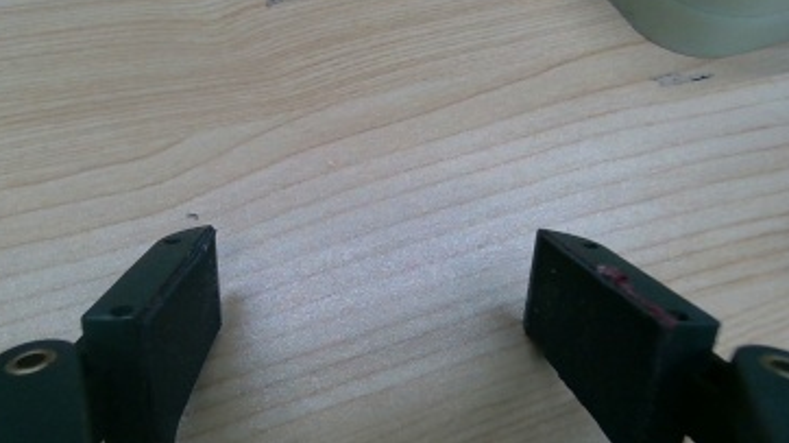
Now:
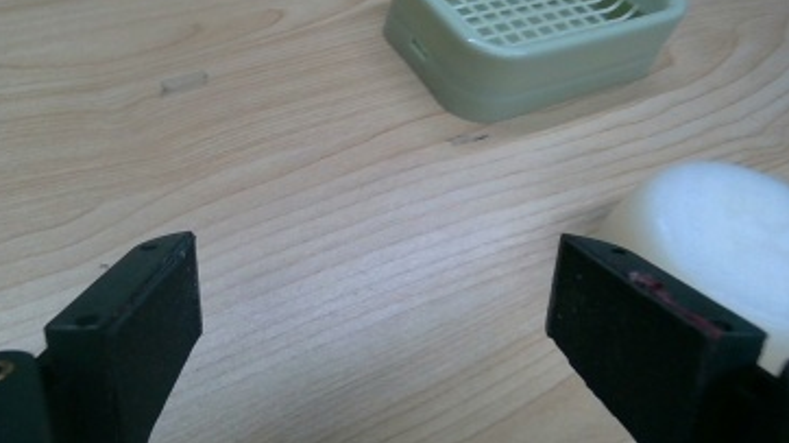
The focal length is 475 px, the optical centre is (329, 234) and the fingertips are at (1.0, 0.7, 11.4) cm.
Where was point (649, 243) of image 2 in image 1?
out of view
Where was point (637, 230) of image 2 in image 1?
out of view
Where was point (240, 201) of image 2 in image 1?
[370, 143]
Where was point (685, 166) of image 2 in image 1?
out of view
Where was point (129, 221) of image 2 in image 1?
[226, 159]
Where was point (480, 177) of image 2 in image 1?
[705, 132]
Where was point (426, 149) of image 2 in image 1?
[622, 89]
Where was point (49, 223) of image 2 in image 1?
[127, 155]
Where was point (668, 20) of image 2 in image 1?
out of view
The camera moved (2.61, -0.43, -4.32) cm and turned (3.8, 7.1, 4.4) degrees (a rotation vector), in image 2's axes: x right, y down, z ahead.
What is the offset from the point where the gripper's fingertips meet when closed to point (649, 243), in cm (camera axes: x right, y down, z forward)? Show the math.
Match in image 1: out of view, so can't triangulate
Depth ≈ 13.7 cm
Right of the camera = (x - centre x) × depth / focal length = (649 - 329) × 13.7 / 475 = 9.2 cm
Down from the camera = (y - centre y) × depth / focal length = (243 - 234) × 13.7 / 475 = 0.3 cm
From the fingertips = (right, down, depth) - fingertips = (9.2, 0.3, 13.7) - (1.0, 0.7, 11.4) = (8.2, -0.4, 2.3) cm
Is that point where the fingertips would close? no
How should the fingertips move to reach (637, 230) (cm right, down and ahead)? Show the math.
Match in image 1: out of view, so can't triangulate
Depth ≈ 14.1 cm
Right of the camera = (x - centre x) × depth / focal length = (637 - 329) × 14.1 / 475 = 9.1 cm
Down from the camera = (y - centre y) × depth / focal length = (230 - 234) × 14.1 / 475 = -0.1 cm
From the fingertips = (right, down, depth) - fingertips = (9.1, -0.1, 14.1) - (1.0, 0.7, 11.4) = (8.1, -0.8, 2.7) cm
Is that point where the fingertips would close? no
